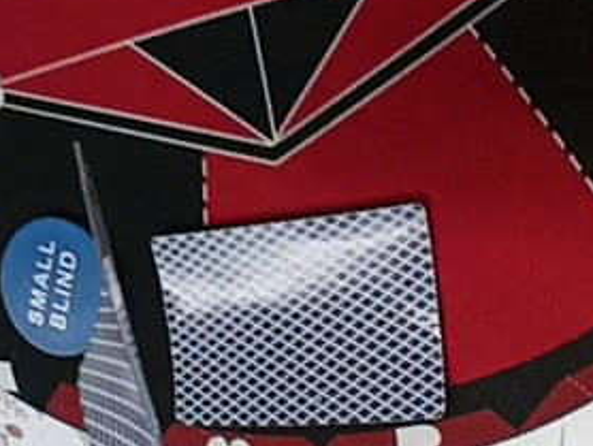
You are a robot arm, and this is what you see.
Checking the point at (x=472, y=212) against the point at (x=13, y=329), the one with less depth is the point at (x=472, y=212).
Measured from the camera, the point at (x=438, y=359) is 20.4 cm away.
The estimated distance from the point at (x=506, y=52) to the point at (x=438, y=359) is 8.7 cm.
The distance from the camera to the point at (x=553, y=323) is 19.4 cm.
Taking depth into account, the point at (x=13, y=329) and the point at (x=485, y=82) are 18.0 cm apart.
From where the picture was taken, the point at (x=506, y=52) is about 19.1 cm away.
